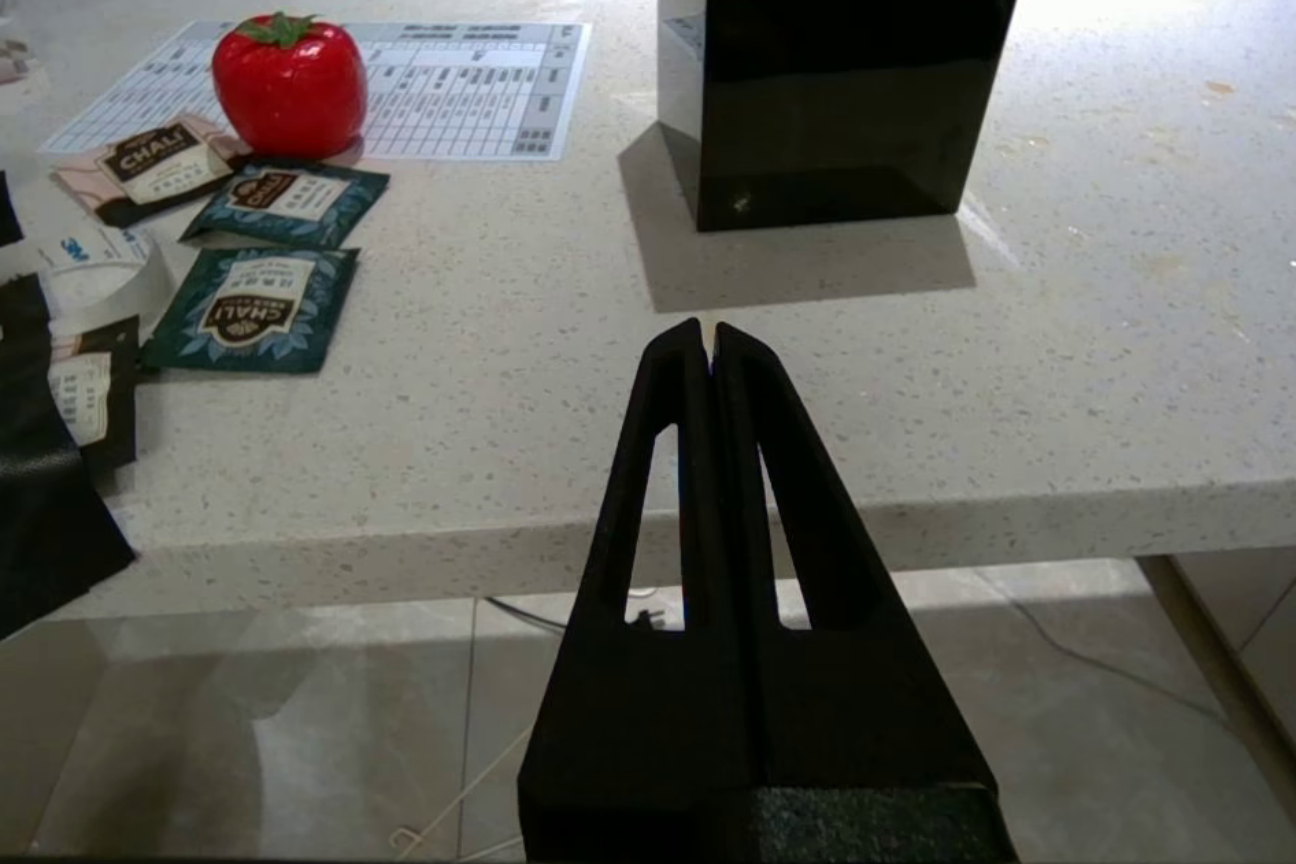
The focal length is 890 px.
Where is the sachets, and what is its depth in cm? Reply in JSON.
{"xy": [252, 308], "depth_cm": 36.8}
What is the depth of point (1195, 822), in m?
1.074
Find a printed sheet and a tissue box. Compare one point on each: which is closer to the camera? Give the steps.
Printed sheet: pixel (411, 88), depth ≈ 56.7 cm
Tissue box: pixel (843, 47), depth ≈ 37.9 cm
Comparison: 37.9 < 56.7
Closer to the camera: tissue box
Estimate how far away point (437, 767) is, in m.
1.146
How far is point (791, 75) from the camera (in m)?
0.384
